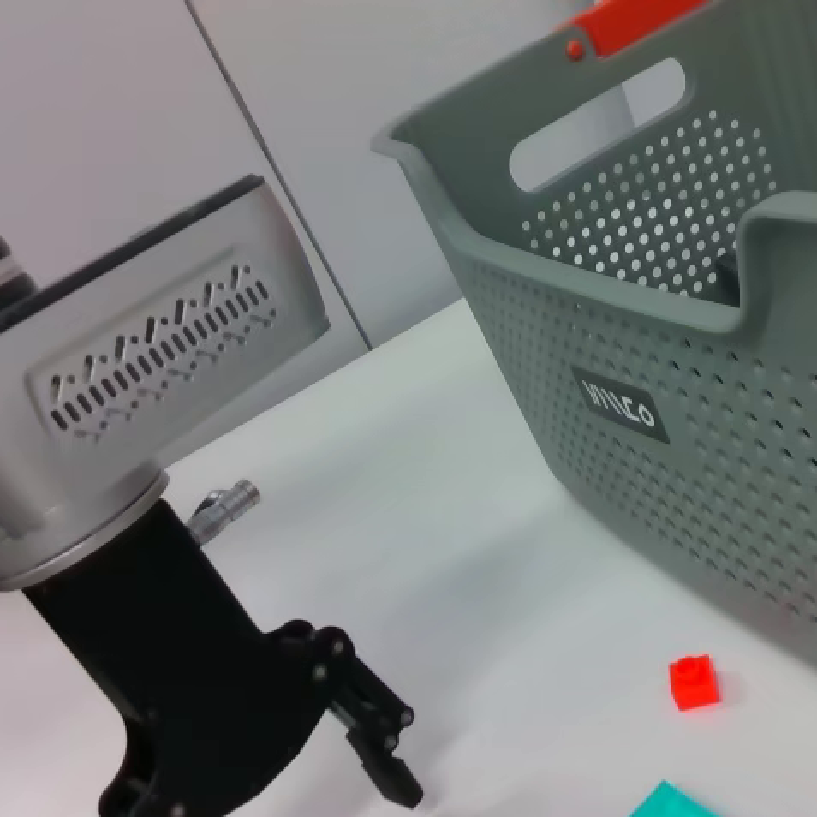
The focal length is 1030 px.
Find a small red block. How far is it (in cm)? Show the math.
Position in the image: (694, 680)
Endpoints: (688, 659), (699, 706)
Size in pixels = √((699 − 688)² + (706 − 659)²) = 48 px
Physical size ≈ 1.7 cm
Distance from the camera = focal length × physical size ÷ size in pixels = 1030 × 1.7 ÷ 48 = 36.5 cm
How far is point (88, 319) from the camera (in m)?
0.26
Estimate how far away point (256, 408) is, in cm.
78.8
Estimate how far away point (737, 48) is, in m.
0.53
